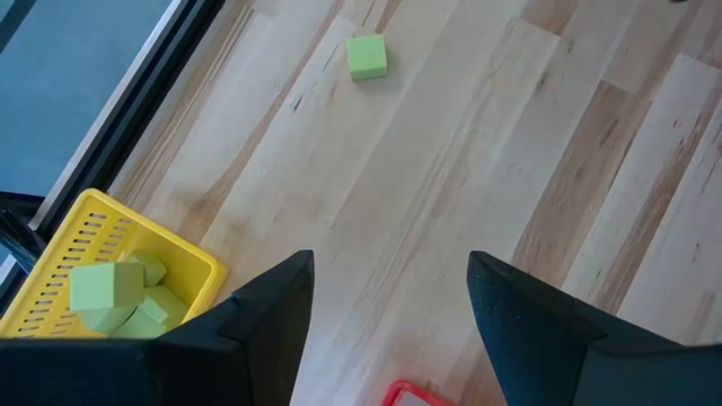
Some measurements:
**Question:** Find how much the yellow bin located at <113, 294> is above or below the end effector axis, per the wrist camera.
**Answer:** 8.0 cm down

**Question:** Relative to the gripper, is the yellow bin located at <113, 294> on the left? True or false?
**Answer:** True

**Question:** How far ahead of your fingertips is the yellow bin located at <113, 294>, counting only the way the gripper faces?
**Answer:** 10.5 cm

